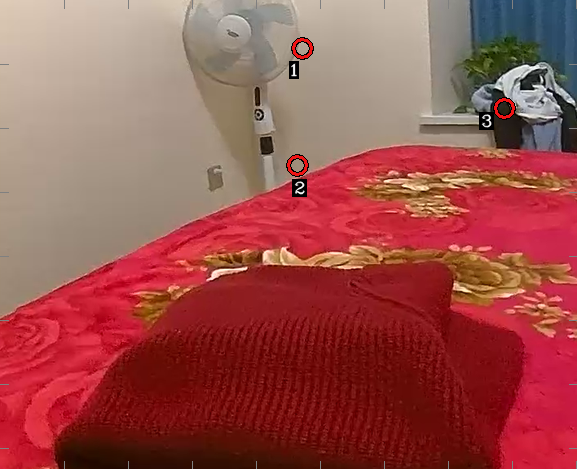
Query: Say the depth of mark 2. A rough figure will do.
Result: Roughly 2.4 m
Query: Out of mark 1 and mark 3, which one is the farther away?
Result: Mark 1
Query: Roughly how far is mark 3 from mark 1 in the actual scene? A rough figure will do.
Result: Roughly 0.8 m
